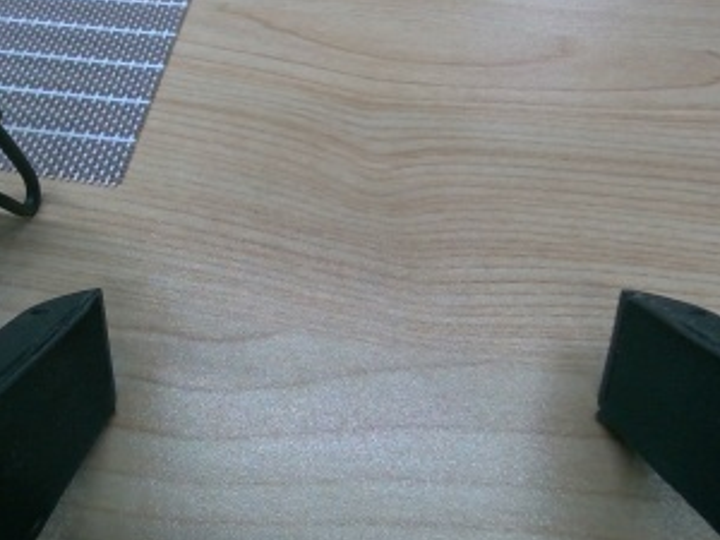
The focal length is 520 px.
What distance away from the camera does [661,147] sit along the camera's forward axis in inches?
5.25

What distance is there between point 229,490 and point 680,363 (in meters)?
0.07

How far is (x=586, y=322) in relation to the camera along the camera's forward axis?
11.0cm

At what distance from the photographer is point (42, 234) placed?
107 millimetres

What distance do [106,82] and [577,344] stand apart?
4.98 inches

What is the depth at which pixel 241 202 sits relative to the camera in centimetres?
11.5

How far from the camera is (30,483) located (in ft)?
0.20

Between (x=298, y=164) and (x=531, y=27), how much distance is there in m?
0.08

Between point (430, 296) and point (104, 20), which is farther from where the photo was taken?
point (104, 20)

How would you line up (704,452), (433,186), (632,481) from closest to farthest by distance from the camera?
1. (704,452)
2. (632,481)
3. (433,186)

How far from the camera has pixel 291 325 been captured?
10.3cm

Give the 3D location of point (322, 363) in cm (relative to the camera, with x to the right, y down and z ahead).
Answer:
(-0.7, 1.8, 10.0)

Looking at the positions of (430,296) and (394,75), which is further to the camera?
(394,75)

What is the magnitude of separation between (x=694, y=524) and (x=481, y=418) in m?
0.04

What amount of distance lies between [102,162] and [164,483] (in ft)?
0.24

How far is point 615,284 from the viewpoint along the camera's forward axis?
115 mm

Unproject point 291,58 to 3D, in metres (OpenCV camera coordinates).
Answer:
(-0.018, -0.056, 0.138)

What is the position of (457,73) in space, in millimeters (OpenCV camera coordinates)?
(25, -52, 140)

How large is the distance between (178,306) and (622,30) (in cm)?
14.2

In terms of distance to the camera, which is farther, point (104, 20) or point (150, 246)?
point (104, 20)

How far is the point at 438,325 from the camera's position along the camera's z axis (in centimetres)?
10.6

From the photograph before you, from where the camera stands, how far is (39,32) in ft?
0.44

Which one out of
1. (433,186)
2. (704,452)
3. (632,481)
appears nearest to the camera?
(704,452)
